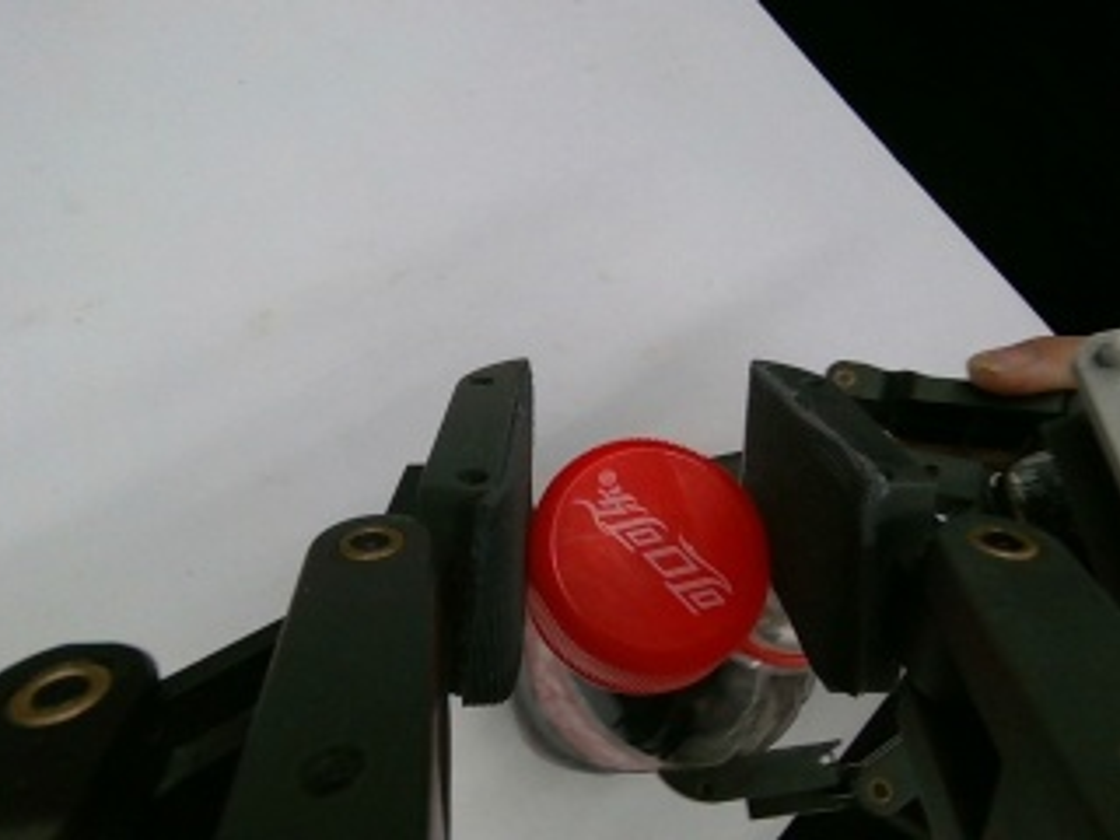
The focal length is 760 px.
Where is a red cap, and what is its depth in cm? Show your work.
Position in the image: (645, 530)
Endpoints: (649, 442), (649, 691)
Apparent span = 691 − 442 = 249 px
True span ≈ 2.8 cm
Depth = focal length × true span / apparent span = 760 × 2.8 / 249 = 8.5 cm
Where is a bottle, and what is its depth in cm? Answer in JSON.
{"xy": [666, 680], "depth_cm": 8.3}
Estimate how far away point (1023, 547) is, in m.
0.071
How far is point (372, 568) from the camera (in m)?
0.068
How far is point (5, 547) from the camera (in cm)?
23.4
